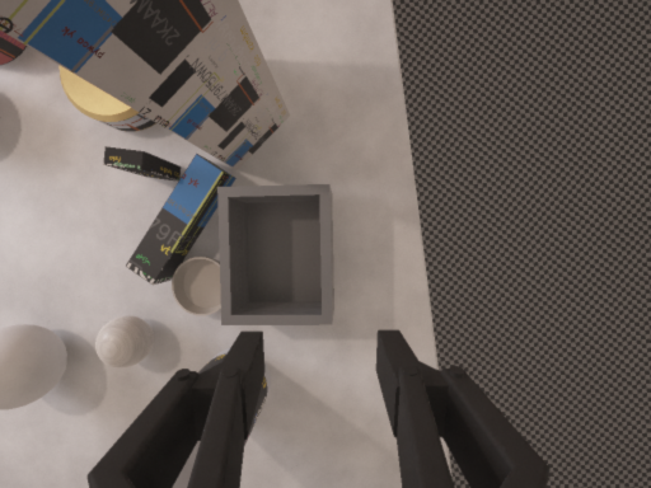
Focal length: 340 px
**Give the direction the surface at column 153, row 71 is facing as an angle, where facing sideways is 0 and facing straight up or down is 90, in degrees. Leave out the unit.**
0

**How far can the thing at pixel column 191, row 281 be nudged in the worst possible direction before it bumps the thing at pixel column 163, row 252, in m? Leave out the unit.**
0.005

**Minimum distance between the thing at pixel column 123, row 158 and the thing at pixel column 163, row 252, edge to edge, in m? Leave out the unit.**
0.014

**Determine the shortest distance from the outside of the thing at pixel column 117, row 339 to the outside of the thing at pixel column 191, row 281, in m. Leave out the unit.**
0.033

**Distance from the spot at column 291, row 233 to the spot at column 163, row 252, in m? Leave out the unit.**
0.105

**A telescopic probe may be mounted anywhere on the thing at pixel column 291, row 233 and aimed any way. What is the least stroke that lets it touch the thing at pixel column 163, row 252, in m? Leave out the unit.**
0.012

